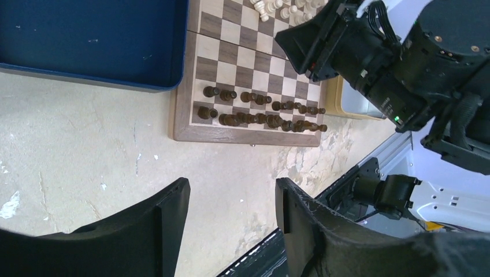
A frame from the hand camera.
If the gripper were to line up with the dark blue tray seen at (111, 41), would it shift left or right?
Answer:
Going by the photo, left.
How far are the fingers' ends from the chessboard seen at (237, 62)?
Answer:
Approximately 26 cm.
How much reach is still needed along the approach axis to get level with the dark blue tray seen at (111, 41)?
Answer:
The dark blue tray seen at (111, 41) is 20 cm ahead.
